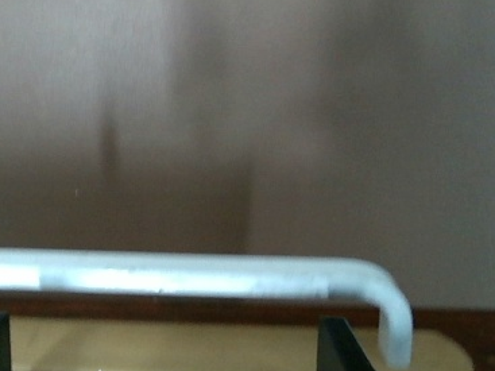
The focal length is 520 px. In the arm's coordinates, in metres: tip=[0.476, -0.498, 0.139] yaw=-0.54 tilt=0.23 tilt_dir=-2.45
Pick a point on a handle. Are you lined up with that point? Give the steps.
Handle: at (24, 270)
Where the gripper would land: (200, 162)
Error right in the picture ≈ -0.049 m
Error up in the picture ≈ 0.012 m (measured in the arm's xy plane; from this camera angle, the point appears below the landing spot)
Picture right, in the arm's axes = (cos(yaw), sin(yaw)) = (cos(-0.54), sin(-0.54)) = (0.858, -0.514)
Picture up, in the arm's axes = (-sin(yaw), cos(yaw)) = (0.514, 0.858)
Move = error right × picture right + error up × picture up = -0.049 × (0.858, -0.514) + 0.012 × (0.514, 0.858) = (-0.036, 0.035) m
Target = tip + move = (0.476, -0.498) + (-0.036, 0.035) = (0.440, -0.463) m
Length of the move = √((-0.036)² + 0.035²) = 0.050 m
Lined up (within 0.02 m)? 0.050 ≥ 0.02, so no
